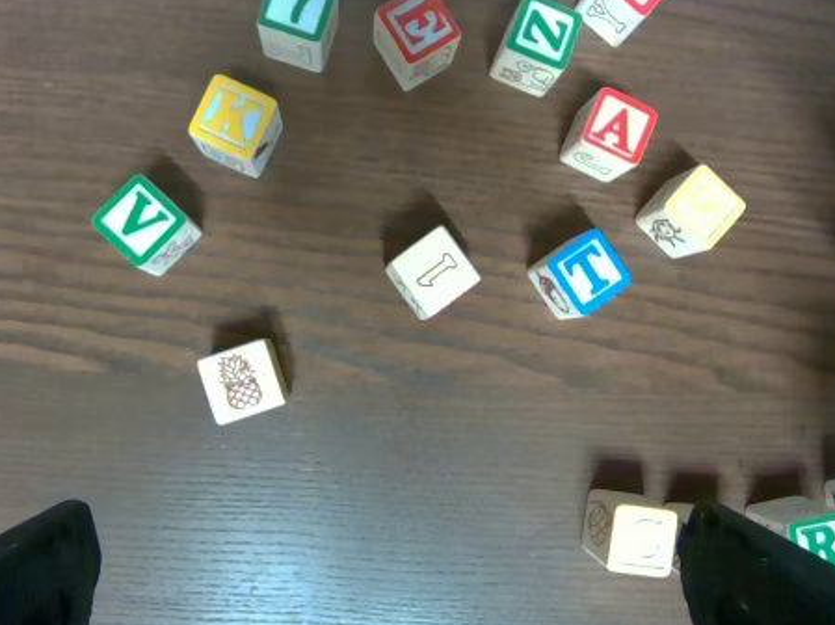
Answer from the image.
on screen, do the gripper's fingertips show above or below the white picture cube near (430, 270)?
below

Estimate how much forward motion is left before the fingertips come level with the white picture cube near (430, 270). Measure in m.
0.180 m

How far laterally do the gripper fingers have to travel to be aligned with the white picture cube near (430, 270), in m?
right: 0.021 m

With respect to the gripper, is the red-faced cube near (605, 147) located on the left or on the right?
right

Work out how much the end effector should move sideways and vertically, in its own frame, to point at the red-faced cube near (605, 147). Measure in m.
right: 0.102 m; up: 0.023 m

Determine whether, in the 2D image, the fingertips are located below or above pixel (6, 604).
above

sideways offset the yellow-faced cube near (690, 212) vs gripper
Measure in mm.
right: 143 mm

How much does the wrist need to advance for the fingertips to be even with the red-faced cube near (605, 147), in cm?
21.4 cm

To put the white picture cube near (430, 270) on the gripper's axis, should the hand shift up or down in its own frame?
down

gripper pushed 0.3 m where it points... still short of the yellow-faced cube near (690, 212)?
no

